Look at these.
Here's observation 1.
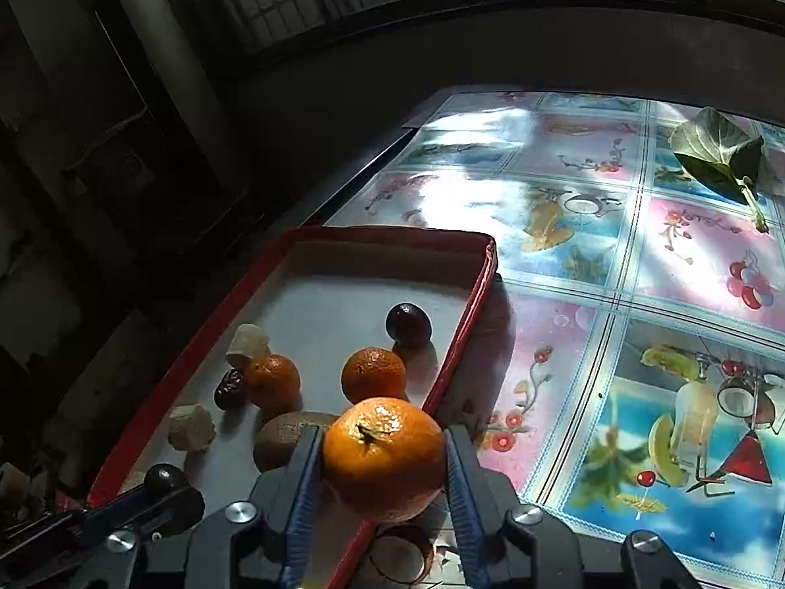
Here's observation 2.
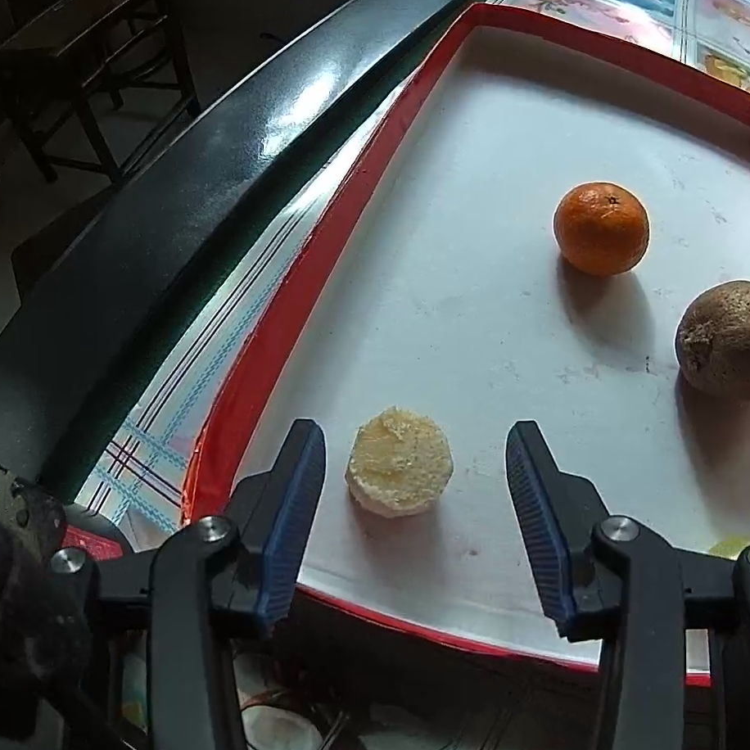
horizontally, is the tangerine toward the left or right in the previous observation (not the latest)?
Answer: Left
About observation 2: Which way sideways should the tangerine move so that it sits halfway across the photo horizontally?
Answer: Left
